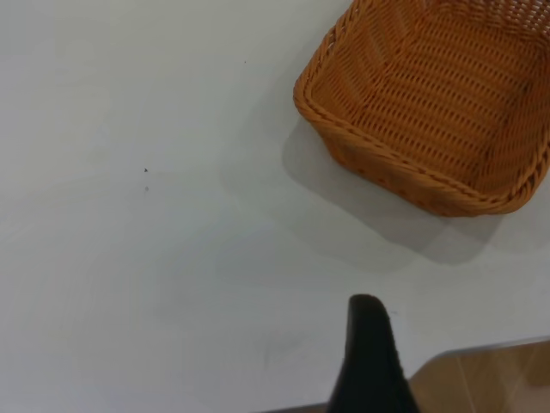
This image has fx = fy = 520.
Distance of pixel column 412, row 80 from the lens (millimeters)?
524 mm
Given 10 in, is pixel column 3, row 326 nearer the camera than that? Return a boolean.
false
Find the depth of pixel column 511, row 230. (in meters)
0.460 m
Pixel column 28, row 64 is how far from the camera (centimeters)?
55.1 cm
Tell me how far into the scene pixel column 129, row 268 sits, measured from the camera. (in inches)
17.5 in
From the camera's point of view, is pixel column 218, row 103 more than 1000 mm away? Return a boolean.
false
